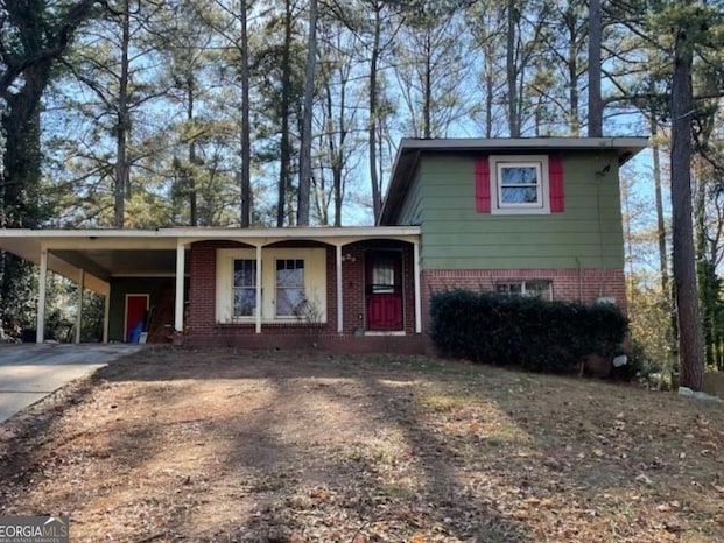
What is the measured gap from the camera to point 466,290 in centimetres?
1176

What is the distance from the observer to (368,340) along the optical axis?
1313cm

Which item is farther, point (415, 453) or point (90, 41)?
point (90, 41)

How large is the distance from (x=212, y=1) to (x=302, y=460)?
71.0ft

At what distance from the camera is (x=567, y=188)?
12863mm

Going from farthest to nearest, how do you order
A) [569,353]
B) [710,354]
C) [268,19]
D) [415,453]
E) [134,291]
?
[268,19]
[134,291]
[710,354]
[569,353]
[415,453]

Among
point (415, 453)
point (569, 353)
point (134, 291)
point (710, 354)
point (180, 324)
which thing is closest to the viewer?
point (415, 453)

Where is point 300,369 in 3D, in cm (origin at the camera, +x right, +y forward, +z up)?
(-92, 931, -146)

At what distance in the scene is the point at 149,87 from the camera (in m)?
24.1

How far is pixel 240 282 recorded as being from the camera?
14.2m

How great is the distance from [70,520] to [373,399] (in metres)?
3.74

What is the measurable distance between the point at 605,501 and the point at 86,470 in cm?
389

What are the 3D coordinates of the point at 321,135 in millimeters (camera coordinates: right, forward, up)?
(-1777, 27280, 5913)

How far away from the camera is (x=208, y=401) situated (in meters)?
7.05

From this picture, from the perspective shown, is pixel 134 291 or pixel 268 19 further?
pixel 268 19

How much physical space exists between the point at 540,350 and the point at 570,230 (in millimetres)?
3079

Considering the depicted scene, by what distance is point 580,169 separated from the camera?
12.9m

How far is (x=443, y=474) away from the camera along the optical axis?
472 cm

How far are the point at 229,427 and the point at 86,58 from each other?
1964 centimetres

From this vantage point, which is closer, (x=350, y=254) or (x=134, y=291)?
(x=350, y=254)

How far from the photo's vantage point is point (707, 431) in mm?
6671

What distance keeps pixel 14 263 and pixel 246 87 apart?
9.92 meters

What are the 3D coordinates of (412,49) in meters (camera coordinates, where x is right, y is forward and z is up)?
(2.01, 25.16, 8.92)
